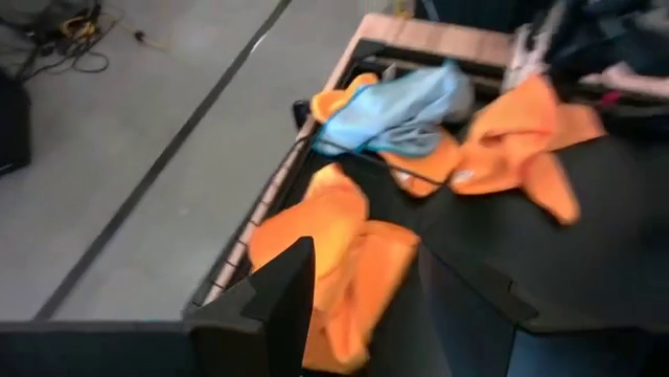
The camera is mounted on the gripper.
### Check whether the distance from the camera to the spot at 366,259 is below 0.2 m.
no

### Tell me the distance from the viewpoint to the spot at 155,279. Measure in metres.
about 1.4 m

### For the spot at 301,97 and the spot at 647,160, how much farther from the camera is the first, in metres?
about 1.3 m

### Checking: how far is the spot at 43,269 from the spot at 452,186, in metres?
about 1.8 m

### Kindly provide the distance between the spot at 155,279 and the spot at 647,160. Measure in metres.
about 1.6 m

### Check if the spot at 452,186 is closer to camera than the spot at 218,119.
yes

